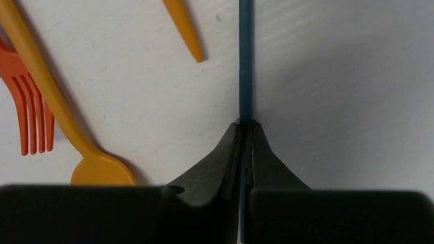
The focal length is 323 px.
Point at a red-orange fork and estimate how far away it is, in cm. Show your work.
Location: (32, 109)
Edge pixels: (12, 46), (42, 152)
Apparent size = sqrt((42 - 12)**2 + (152 - 46)**2) = 110 px
Real size ~ 5.3 cm
Depth = focal length * real size / apparent size = 323 * 5.3 / 110 = 15.6 cm
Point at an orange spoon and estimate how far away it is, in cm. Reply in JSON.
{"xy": [49, 100], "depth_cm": 14.6}
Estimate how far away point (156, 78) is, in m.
0.141
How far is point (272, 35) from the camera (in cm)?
12.7
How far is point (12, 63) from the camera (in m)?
0.141
